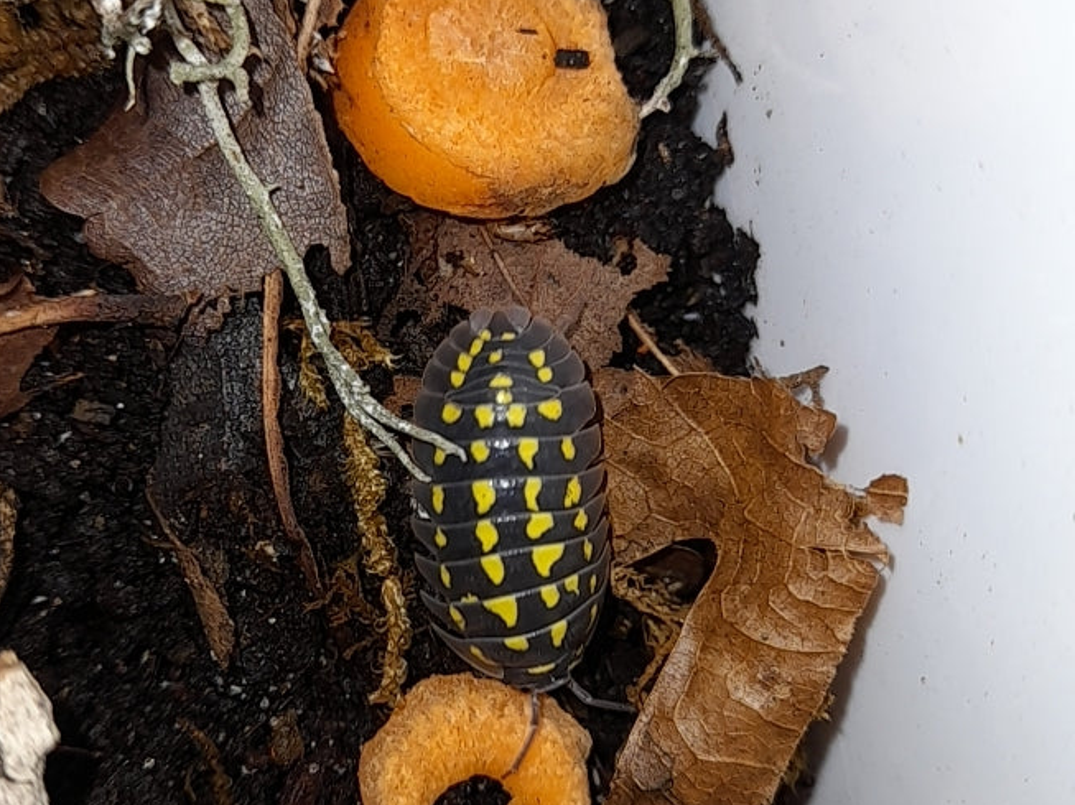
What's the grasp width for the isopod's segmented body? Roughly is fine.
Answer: around 1 cm
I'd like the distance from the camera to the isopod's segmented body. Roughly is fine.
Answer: around 8 cm
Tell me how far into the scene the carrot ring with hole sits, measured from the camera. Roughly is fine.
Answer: around 8 cm
